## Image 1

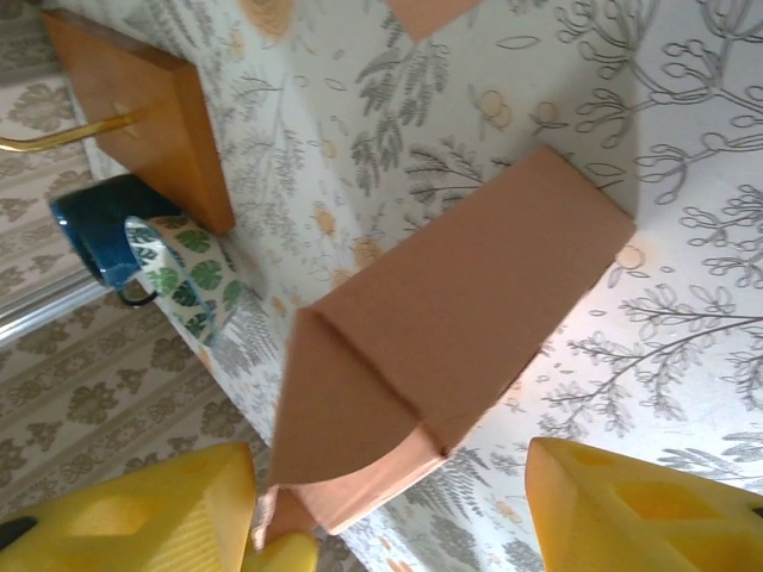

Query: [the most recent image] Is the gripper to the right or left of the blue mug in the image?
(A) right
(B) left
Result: (A) right
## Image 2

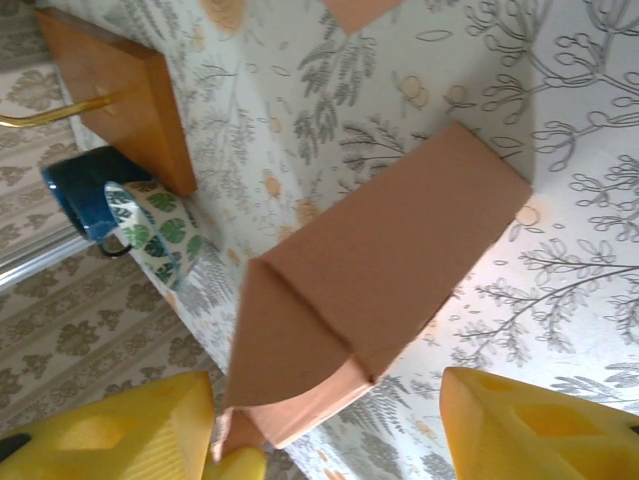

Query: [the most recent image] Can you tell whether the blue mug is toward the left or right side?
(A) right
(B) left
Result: (B) left
